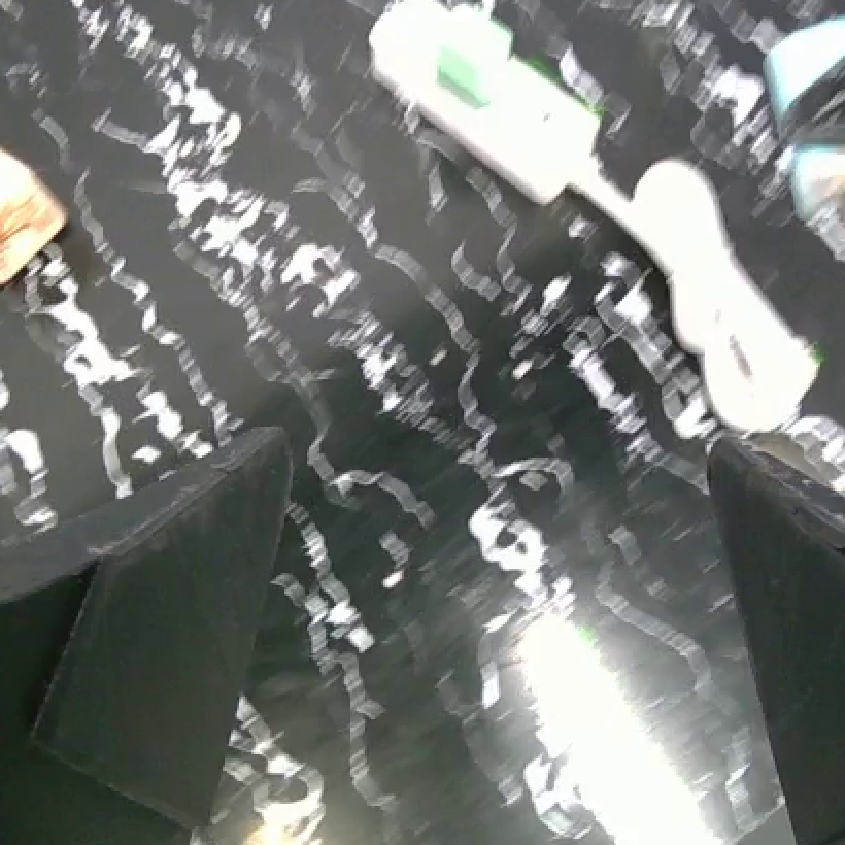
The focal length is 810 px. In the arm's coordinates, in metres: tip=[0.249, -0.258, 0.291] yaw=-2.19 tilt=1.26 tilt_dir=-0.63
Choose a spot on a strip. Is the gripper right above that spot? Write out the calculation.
Strip: pixel (526, 130)
Where the gripper would land: (477, 609)
Offset right in the image ≈ 0.023 m
Offset up in the image ≈ 0.278 m
Image right, in the arm's axes = (cos(yaw), sin(yaw)) = (cos(-2.19), sin(-2.19)) = (-0.580, -0.814)
Image up, in the arm's axes = (-sin(yaw), cos(yaw)) = (0.814, -0.580)
Move = offset right × image right + offset up × image up = 0.023 × (-0.580, -0.814) + 0.278 × (0.814, -0.580) = (0.213, -0.180) m
Target = tip + move = (0.249, -0.258) + (0.213, -0.180) = (0.462, -0.438) m
Length of the move = √(0.213² + (-0.180)²) = 0.279 m
Lined up (within 0.02 m)? 0.279 ≥ 0.02, so no
